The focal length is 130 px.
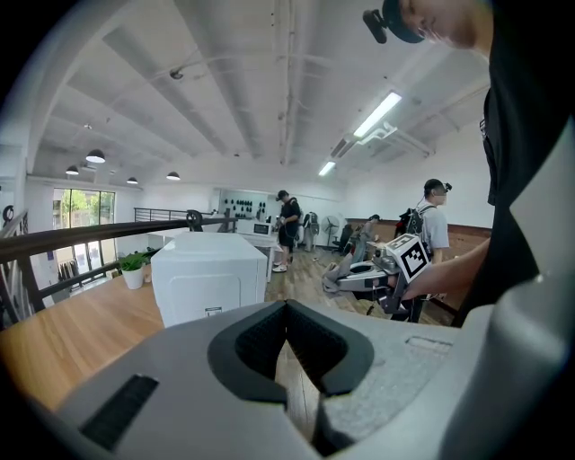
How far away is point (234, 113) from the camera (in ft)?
8.285

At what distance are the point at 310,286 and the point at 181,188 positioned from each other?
6.238 metres

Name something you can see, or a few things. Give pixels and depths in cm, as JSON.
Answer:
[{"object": "microwave", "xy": [209, 275], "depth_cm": 31.0}]

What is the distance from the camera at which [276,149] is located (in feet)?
14.473

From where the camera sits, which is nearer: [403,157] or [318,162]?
[403,157]

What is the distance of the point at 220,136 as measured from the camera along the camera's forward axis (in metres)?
3.733

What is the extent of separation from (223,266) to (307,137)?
13.630ft

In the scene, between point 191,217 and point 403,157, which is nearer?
point 191,217

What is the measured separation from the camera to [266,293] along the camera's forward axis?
78.04 inches

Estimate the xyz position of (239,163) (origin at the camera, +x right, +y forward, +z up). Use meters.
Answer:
(-1.921, 5.009, 2.756)

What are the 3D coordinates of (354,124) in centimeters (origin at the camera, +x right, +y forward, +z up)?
(152.8, 244.0, 242.8)

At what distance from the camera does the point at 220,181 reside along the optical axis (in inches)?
198.13

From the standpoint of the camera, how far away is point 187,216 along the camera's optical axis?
45.09 inches

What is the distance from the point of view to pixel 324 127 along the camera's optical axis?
9.209ft

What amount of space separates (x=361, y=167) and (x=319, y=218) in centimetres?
240.2

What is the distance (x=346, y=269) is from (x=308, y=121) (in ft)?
12.101

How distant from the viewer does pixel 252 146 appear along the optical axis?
4.229m
